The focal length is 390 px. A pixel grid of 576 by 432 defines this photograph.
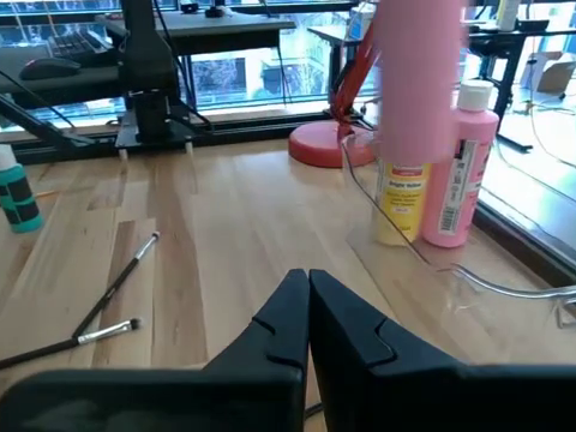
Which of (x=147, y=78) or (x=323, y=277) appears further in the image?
(x=147, y=78)

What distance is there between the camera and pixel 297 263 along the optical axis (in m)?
0.397

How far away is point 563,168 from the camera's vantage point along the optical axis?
254.3cm

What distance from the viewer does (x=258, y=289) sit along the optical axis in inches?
14.28

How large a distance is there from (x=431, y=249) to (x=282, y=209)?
0.591 feet

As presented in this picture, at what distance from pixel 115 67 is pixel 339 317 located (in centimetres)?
102.7

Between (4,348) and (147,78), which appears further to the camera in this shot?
(147,78)

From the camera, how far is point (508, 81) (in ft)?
9.852

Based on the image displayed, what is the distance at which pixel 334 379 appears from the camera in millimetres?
76

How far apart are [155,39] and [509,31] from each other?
9.095 ft

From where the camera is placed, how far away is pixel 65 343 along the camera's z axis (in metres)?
0.302

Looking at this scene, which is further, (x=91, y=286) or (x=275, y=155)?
(x=275, y=155)

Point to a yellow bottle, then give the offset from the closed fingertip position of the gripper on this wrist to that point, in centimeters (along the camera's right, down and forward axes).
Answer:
[403,201], offset (10.8, -3.4, 28.2)

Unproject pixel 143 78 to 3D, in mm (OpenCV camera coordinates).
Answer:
(-219, -207, 578)

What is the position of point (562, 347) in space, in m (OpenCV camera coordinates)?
(0.212, 0.102, 0.306)

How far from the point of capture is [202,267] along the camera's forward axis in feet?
1.282

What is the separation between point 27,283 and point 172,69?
1.230ft

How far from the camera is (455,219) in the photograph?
1.312 ft
